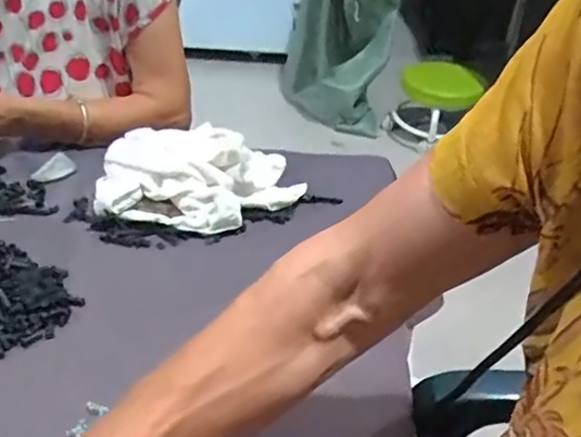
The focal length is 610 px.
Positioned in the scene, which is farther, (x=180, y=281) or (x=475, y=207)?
(x=180, y=281)

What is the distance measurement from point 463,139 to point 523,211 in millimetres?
43

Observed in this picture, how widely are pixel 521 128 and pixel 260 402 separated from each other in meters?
0.19

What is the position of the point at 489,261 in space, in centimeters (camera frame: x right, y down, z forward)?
(10.7, 2.3, 33.0)

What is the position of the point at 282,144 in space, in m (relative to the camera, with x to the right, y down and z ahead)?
(-0.032, -0.309, 2.553)

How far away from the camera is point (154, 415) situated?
307 mm

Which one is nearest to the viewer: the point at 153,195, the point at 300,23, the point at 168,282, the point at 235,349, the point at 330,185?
the point at 235,349

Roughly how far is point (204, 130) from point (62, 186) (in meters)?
0.17

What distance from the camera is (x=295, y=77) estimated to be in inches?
91.38

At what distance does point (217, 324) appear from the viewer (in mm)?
330

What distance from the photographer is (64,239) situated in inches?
24.15

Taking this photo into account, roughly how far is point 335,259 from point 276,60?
2.19m

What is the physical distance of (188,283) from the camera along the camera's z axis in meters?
0.57

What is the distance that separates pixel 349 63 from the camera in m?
1.97

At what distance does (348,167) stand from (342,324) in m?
0.41

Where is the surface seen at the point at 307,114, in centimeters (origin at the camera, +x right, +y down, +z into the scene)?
(6.8, -40.5, 240.0)

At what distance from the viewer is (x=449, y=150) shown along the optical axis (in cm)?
29.0

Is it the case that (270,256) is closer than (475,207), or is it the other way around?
(475,207)

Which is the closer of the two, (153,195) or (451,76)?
(153,195)

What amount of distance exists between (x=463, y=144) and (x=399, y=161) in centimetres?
155.3

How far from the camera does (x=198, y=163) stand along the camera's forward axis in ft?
2.07

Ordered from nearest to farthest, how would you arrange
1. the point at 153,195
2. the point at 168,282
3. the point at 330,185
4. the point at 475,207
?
the point at 475,207
the point at 168,282
the point at 153,195
the point at 330,185

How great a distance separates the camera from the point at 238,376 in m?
0.31
